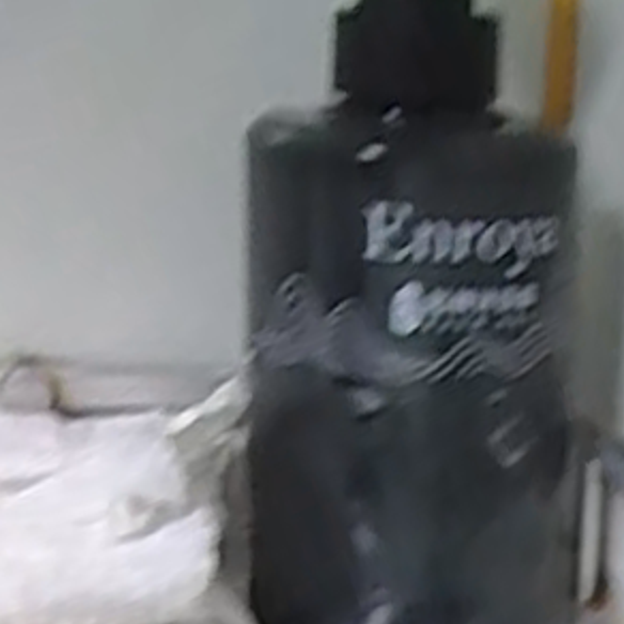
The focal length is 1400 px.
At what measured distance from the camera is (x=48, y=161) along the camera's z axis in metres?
0.320

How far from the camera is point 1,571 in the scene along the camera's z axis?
0.256m

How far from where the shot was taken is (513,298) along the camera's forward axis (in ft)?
0.904

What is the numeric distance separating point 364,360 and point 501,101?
61 mm

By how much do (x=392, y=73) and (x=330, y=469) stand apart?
81 mm

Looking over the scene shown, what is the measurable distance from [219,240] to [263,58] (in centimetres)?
8.3

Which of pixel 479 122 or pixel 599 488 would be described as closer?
pixel 479 122

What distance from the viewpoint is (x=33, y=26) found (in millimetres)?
242

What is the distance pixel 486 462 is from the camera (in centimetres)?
28.3

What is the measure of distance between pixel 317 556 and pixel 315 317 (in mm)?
57

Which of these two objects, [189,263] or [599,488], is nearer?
[599,488]

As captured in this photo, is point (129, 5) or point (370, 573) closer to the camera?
point (129, 5)

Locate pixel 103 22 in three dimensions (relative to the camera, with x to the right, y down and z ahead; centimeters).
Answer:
(-3.7, -5.1, 26.0)

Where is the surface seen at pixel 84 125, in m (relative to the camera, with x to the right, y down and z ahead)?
(-0.048, -0.039, 0.307)

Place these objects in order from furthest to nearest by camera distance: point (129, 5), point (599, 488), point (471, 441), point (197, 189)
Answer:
1. point (197, 189)
2. point (599, 488)
3. point (471, 441)
4. point (129, 5)

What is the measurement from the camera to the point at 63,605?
0.257 meters

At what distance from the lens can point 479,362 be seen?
0.909 feet

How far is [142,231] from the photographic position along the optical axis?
37.8cm

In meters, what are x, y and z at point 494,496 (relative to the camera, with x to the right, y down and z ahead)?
(0.038, 0.038, 0.288)

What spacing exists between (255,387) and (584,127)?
0.113m

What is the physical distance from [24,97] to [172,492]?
8.1 cm

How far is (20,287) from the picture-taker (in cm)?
37.9

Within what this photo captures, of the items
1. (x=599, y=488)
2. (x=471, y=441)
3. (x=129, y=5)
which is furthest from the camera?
(x=599, y=488)
